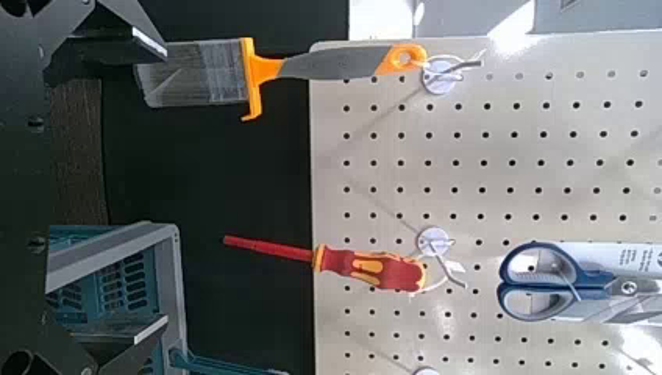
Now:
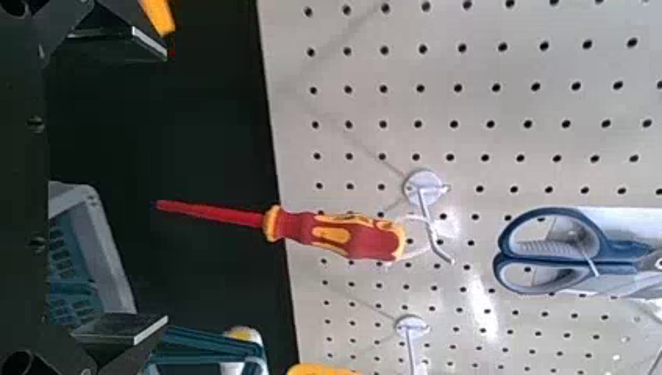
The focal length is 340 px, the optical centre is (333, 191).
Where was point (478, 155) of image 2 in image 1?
[475, 214]
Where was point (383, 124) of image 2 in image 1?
[400, 189]
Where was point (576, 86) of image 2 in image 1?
[541, 163]
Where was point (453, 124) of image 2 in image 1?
[454, 190]
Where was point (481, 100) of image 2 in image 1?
[474, 172]
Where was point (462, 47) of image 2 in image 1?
[457, 134]
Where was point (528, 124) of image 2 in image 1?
[510, 190]
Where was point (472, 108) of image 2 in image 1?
[467, 178]
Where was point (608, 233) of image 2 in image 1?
[581, 264]
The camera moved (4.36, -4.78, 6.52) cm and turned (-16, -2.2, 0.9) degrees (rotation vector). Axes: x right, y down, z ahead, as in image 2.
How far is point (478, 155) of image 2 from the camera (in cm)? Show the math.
Same point in image 1: (475, 214)
Lens distortion: small
Corrected for the turn = (475, 214) rotated by (16, 2.2, -0.9) degrees = (494, 115)
Disparity in y = 115 - 155 = -40 px
Pixels from centre = 115 - 191 = -76 px
Depth = (focal length × move down - pixels from centre × move ahead) / disparity = (340 × (-4.78) - (-76) × 6.52) / (-40) = (-1625.2 - (-495.52)) / (-40) = -1129.68 / (-40) = 28.2 cm
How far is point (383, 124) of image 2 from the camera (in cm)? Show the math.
Same point in image 1: (400, 189)
Lens distortion: small
Corrected for the turn = (400, 189) rotated by (16, 2.2, -0.9) degrees = (416, 90)
Disparity in y = 90 - 124 = -34 px
Pixels from centre = 90 - 191 = -101 px
Depth = (focal length × move down - pixels from centre × move ahead) / disparity = (340 × (-4.78) - (-101) × 6.52) / (-34) = (-1625.2 - (-658.52)) / (-34) = -966.68 / (-34) = 28.4 cm
